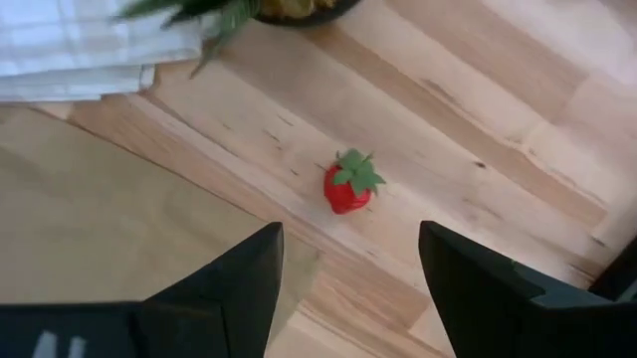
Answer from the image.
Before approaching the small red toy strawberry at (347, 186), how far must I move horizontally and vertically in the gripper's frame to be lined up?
4 millimeters right / 22 millimeters down
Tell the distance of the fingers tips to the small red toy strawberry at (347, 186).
around 102 millimeters
